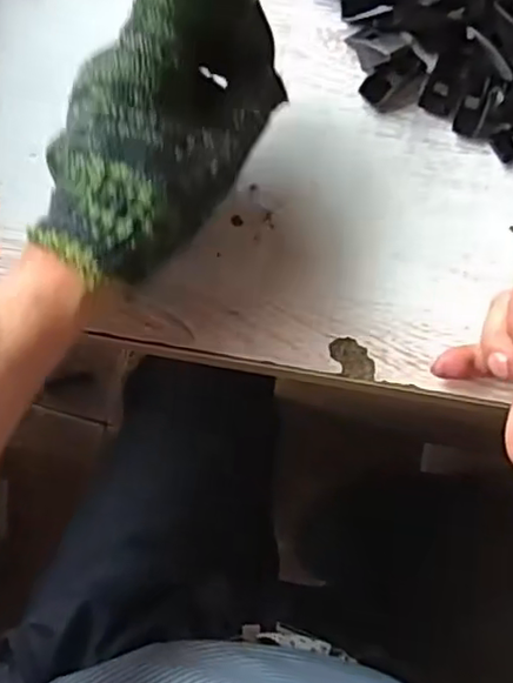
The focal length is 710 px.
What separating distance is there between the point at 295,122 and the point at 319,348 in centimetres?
13.1

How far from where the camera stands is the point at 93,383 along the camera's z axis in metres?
1.097

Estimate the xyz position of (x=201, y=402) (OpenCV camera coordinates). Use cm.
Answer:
(-4.9, 5.4, 61.7)

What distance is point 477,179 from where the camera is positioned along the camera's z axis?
414 mm

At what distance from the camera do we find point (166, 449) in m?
0.598

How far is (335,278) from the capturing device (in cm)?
39.7

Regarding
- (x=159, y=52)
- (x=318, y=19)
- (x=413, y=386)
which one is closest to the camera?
(x=159, y=52)

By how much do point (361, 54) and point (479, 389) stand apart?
0.200m

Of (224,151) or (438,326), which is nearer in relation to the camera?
(224,151)

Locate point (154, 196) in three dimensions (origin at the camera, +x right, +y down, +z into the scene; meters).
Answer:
(-0.045, -0.063, 0.306)

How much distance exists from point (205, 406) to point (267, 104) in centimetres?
32.3

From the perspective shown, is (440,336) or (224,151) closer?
(224,151)

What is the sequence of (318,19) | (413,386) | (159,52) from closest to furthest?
(159,52) < (413,386) < (318,19)

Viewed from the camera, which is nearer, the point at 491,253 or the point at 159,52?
the point at 159,52

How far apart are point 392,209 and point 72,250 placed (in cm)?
18.9

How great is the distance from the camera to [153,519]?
56.7cm

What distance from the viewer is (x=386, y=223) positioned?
0.406m

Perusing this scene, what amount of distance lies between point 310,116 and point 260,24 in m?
0.080

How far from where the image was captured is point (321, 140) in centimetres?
41.2

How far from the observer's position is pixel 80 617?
1.522ft

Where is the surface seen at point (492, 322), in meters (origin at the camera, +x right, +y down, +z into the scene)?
(0.116, -0.009, 0.371)

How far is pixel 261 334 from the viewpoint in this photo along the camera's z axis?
0.384m

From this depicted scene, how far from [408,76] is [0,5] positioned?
241mm
